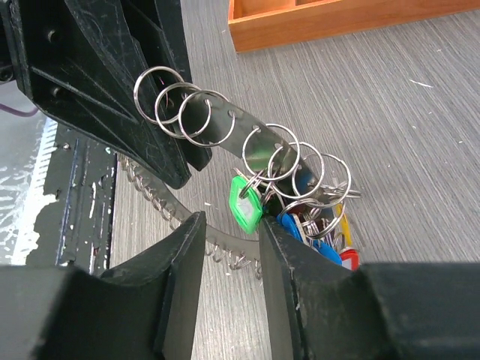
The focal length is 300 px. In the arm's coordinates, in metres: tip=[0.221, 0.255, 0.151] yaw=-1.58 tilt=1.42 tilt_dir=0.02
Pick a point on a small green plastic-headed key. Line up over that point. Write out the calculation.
Small green plastic-headed key: at (247, 211)
Spot straight below the gripper: (231, 218)
Offset right in the image ≈ 0.010 m
Offset up in the image ≈ -0.002 m
Image right, in the arm's axes = (cos(yaw), sin(yaw)) = (cos(-1.58), sin(-1.58)) = (-0.009, -1.000)
Image up, in the arm's axes = (-sin(yaw), cos(yaw)) = (1.000, -0.009)
Move = offset right × image right + offset up × image up = 0.010 × (-0.009, -1.000) + (-0.002) × (1.000, -0.009) = (-0.002, -0.010) m
Goal = tip + move = (0.221, 0.255) + (-0.002, -0.010) = (0.219, 0.245) m
Length of the move = √((-0.002)² + (-0.010)²) = 0.010 m
Lined up to begin with (within 0.02 m)? 0.010 < 0.02, so yes
